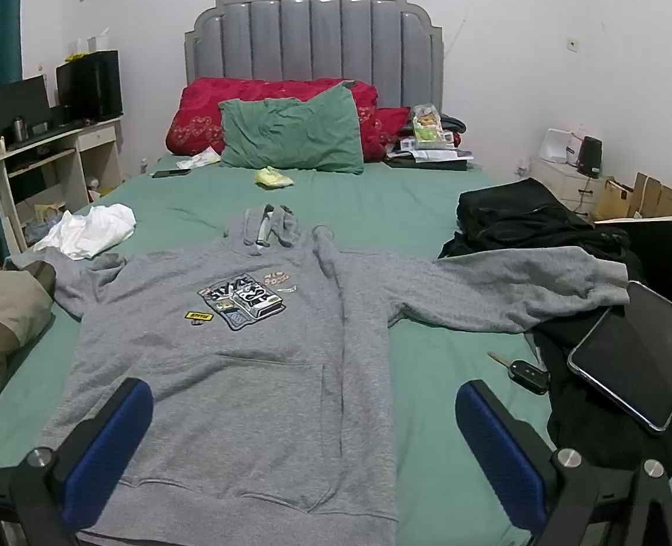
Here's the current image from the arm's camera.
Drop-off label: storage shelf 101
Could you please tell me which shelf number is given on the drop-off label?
The drop-off label gives shelf number 101.
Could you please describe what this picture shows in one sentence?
Two blue-padded gripper fingers reach over a bed with a green sheet, where a garment is spread out among other clothes and small items in a cluttered bedroom.
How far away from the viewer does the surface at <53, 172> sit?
1.65m
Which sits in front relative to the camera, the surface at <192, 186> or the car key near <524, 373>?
the car key near <524, 373>
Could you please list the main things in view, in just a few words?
Bed, hoodie, pillows, key, dark clothing, desk, boxes
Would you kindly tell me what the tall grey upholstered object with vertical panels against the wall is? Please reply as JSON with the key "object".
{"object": "headboard"}
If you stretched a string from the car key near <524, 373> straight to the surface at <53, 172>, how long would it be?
2.48m
